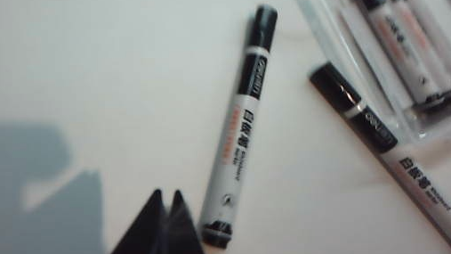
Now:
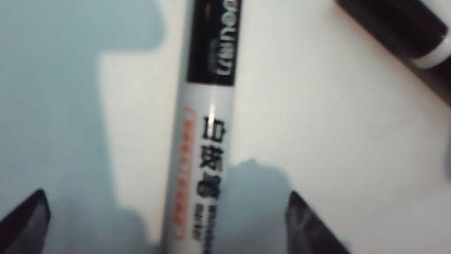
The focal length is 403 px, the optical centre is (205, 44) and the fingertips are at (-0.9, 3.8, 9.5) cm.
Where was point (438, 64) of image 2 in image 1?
[356, 115]
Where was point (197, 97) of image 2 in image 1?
[241, 100]
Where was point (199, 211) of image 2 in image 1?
[237, 152]
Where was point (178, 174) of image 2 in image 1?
[227, 134]
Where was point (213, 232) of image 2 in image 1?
[242, 163]
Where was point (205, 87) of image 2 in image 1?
[246, 96]
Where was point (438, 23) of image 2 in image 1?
[356, 94]
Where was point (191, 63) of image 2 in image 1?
[240, 86]
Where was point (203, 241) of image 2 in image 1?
[237, 166]
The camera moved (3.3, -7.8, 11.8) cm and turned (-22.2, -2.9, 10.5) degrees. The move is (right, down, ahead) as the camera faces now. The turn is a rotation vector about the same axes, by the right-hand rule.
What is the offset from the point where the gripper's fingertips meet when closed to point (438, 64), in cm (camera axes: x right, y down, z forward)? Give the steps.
Match in image 1: (356, 115)
Lens distortion: small
With the camera's turn undone = (356, 115) rotated by (22.2, 2.9, -10.5) degrees = (379, -75)
Shift in y = -75 - 64 = -139 px
Pixels from centre = -75 - 44 = -119 px
Depth = (focal length × move down - pixels from centre × move ahead) / shift = (403 × (-7.8) - (-119) × 11.8) / (-139) = (-3143.4 - (-1404.2)) / (-139) = -1739.2 / (-139) = 12.5 cm
Right of the camera = (x - centre x) × depth / focal length = (438 - 205) × 12.5 / 403 = 7.2 cm
Down from the camera = (y - centre y) × depth / focal length = (64 - 44) × 12.5 / 403 = 0.6 cm
From the fingertips = (right, down, depth) - fingertips = (7.2, 0.6, 12.5) - (-0.9, 3.8, 9.5) = (8.1, -3.2, 3.0) cm
Would closing now pinch that exact spot? no
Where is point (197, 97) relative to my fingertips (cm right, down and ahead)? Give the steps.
Match in image 1: (241, 100)
Lens distortion: small
With the camera's turn undone = (241, 100) rotated by (22.2, 2.9, -10.5) degrees = (258, -68)
Shift in y = -68 - 97 = -165 px
Pixels from centre = -68 - 44 = -112 px
Depth = (focal length × move down - pixels from centre × move ahead) / shift = (403 × (-7.8) - (-112) × 11.8) / (-165) = (-3143.4 - (-1321.6)) / (-165) = -1821.8 / (-165) = 11.0 cm
Right of the camera = (x - centre x) × depth / focal length = (197 - 205) × 11.0 / 403 = -0.2 cm
Down from the camera = (y - centre y) × depth / focal length = (97 - 44) × 11.0 / 403 = 1.4 cm
From the fingertips = (right, down, depth) - fingertips = (-0.2, 1.4, 11.0) - (-0.9, 3.8, 9.5) = (0.7, -2.4, 1.5) cm
Would closing now pinch that exact spot? no
